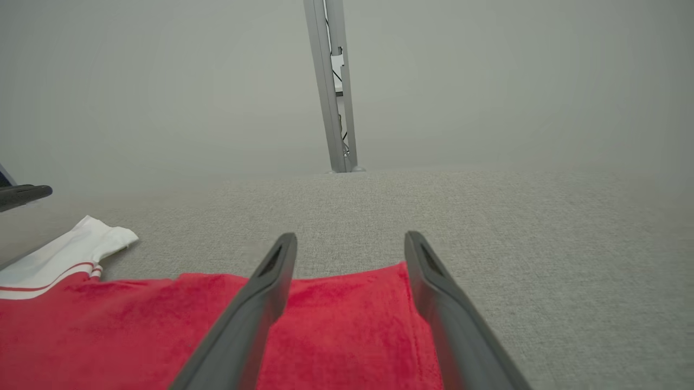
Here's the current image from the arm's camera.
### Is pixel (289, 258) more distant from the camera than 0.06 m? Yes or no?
yes

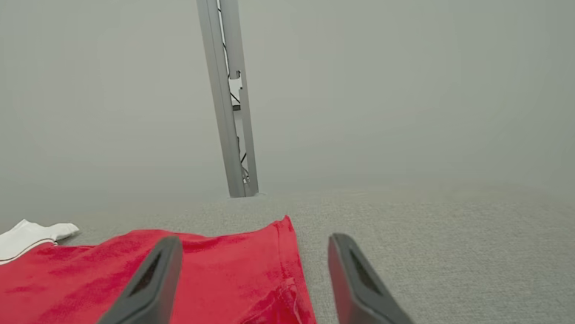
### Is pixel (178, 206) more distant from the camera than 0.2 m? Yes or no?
yes

